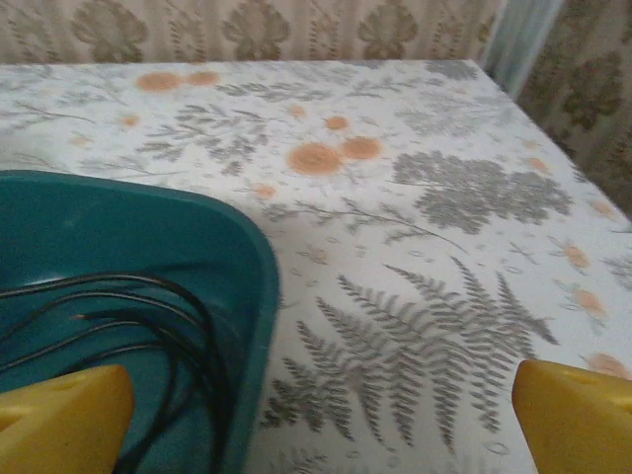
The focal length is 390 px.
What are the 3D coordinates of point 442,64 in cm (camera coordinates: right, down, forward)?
(13.8, -19.1, 42.6)

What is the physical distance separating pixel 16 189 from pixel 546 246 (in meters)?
0.292

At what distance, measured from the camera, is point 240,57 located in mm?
411

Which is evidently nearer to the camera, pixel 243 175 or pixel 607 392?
pixel 607 392

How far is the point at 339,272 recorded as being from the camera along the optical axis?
223 mm

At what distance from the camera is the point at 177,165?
27.8 centimetres

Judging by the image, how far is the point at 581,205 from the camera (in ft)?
0.915

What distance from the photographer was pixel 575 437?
2.87 inches

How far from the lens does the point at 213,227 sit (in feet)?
0.527

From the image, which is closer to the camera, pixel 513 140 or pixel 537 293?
pixel 537 293

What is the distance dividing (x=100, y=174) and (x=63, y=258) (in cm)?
9.8

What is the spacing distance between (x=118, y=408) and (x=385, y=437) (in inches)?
4.63

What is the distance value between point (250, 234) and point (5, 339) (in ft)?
0.426

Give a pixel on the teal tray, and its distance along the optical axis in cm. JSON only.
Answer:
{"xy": [149, 211], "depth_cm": 16.6}

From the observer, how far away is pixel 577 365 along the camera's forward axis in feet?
0.634

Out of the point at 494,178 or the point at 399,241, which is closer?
the point at 399,241

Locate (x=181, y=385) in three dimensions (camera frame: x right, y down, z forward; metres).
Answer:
(-0.061, 0.066, 0.170)

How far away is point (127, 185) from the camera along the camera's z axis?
0.537 feet
